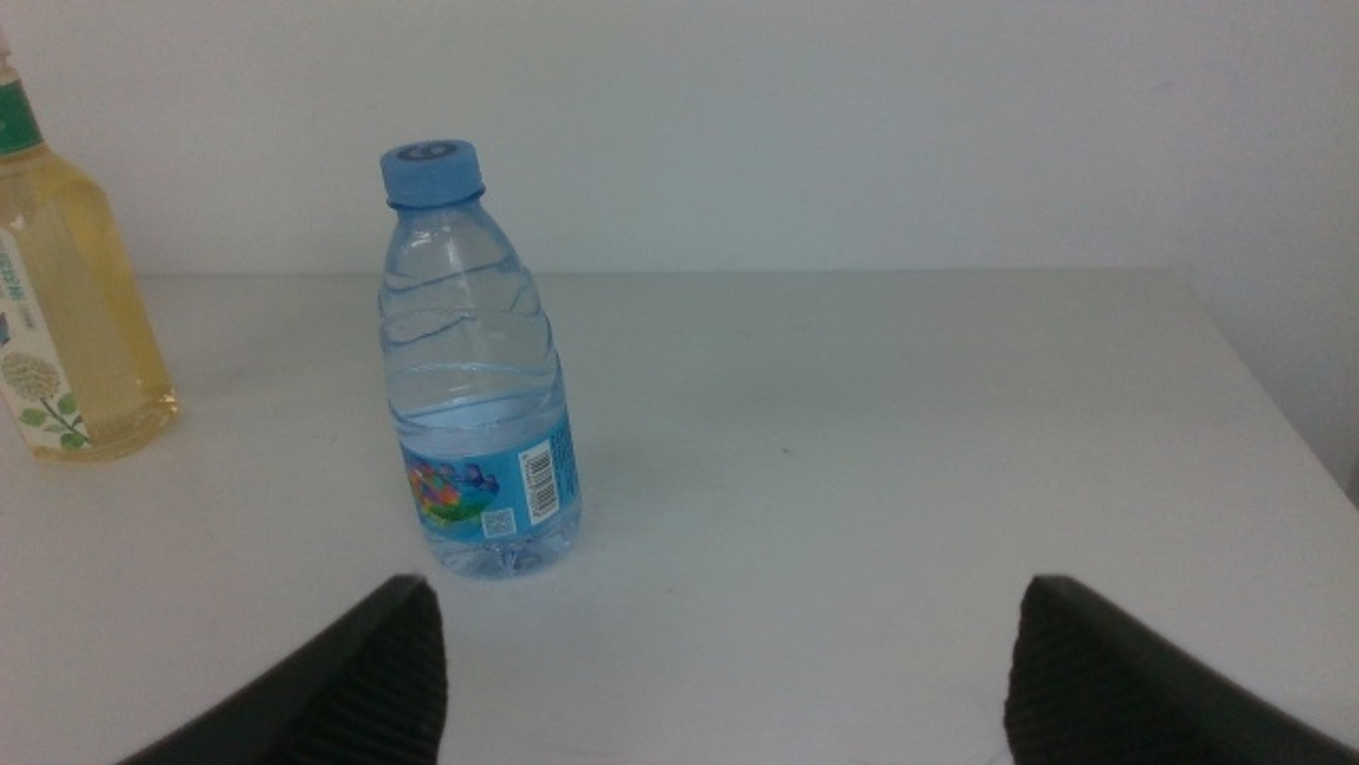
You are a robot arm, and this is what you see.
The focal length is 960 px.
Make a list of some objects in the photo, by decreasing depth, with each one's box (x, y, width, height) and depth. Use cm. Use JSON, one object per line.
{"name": "yellow oil bottle", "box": [0, 32, 178, 429], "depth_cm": 46.3}
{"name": "clear plastic water bottle", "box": [380, 140, 200, 438], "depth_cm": 34.3}

